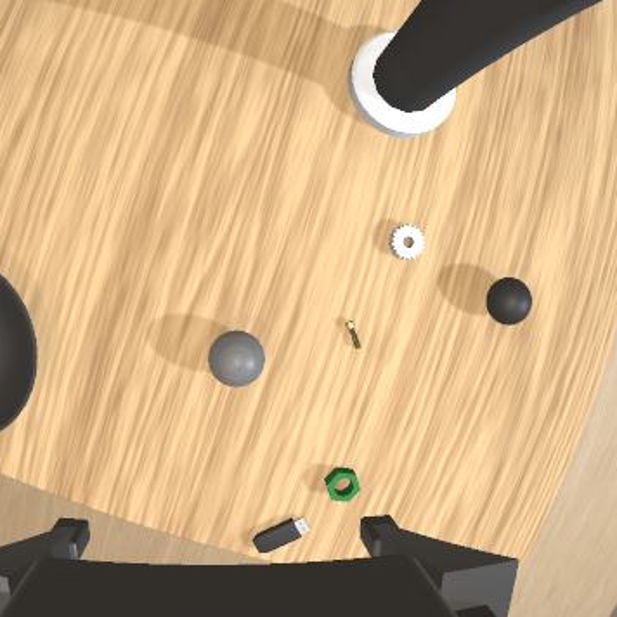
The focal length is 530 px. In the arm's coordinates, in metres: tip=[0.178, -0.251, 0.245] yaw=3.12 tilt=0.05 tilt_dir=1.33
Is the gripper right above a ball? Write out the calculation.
Ball: at (236, 359)
Going straight down, the gripper lands at: (226, 368)
Gap right in the image ≈ 0.007 m
Gap up in the image ≈ 0.006 m
Image right, in the arm's axes = (cos(yaw), sin(yaw)) = (cos(3.12), sin(3.12)) = (-1.000, 0.022)
Image up, in the arm's axes = (-sin(yaw), cos(yaw)) = (-0.022, -1.000)
Move = gap right × image right + gap up × image up = 0.007 × (-1.000, 0.022) + 0.006 × (-0.022, -1.000) = (-0.007, -0.006) m
Goal = tip + move = (0.178, -0.251) + (-0.007, -0.006) = (0.171, -0.257) m
Length of the move = √((-0.007)² + (-0.006)²) = 0.009 m
Lined up (within 0.02 m)? 0.009 < 0.02, so yes
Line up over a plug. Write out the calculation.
Plug: at (279, 534)
Going straight down, the gripper lands at: (226, 368)
Gap right in the image ≈ 0.044 m
Gap up in the image ≈ -0.154 m
Image right, in the arm's axes = (cos(yaw), sin(yaw)) = (cos(3.12), sin(3.12)) = (-1.000, 0.022)
Image up, in the arm's axes = (-sin(yaw), cos(yaw)) = (-0.022, -1.000)
Move = gap right × image right + gap up × image up = 0.044 × (-1.000, 0.022) + (-0.154) × (-0.022, -1.000) = (-0.041, 0.155) m
Goal = tip + move = (0.178, -0.251) + (-0.041, 0.155) = (0.137, -0.096) m
Length of the move = √((-0.041)² + 0.155²) = 0.160 m
Lined up to begin with (within 0.02 m)? 0.160 ≥ 0.02, so no
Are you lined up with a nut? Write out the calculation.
Nut: at (347, 491)
Going straight down, the gripper lands at: (226, 368)
Gap right in the image ≈ 0.101 m
Gap up in the image ≈ -0.116 m
Image right, in the arm's axes = (cos(yaw), sin(yaw)) = (cos(3.12), sin(3.12)) = (-1.000, 0.022)
Image up, in the arm's axes = (-sin(yaw), cos(yaw)) = (-0.022, -1.000)
Move = gap right × image right + gap up × image up = 0.101 × (-1.000, 0.022) + (-0.116) × (-0.022, -1.000) = (-0.098, 0.118) m
Goal = tip + move = (0.178, -0.251) + (-0.098, 0.118) = (0.080, -0.133) m
Length of the move = √((-0.098)² + 0.118²) = 0.153 m
Lined up (within 0.02 m)? 0.153 ≥ 0.02, so no
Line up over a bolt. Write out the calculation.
Bolt: at (352, 333)
Going straight down, the gripper lands at: (226, 368)
Gap right in the image ≈ 0.100 m
Gap up in the image ≈ 0.019 m
Image right, in the arm's axes = (cos(yaw), sin(yaw)) = (cos(3.12), sin(3.12)) = (-1.000, 0.022)
Image up, in the arm's axes = (-sin(yaw), cos(yaw)) = (-0.022, -1.000)
Move = gap right × image right + gap up × image up = 0.100 × (-1.000, 0.022) + 0.019 × (-0.022, -1.000) = (-0.100, -0.017) m
Goal = tip + move = (0.178, -0.251) + (-0.100, -0.017) = (0.078, -0.268) m
Length of the move = √((-0.100)² + (-0.017)²) = 0.101 m
Lined up to begin with (within 0.02 m)? 0.101 ≥ 0.02, so no
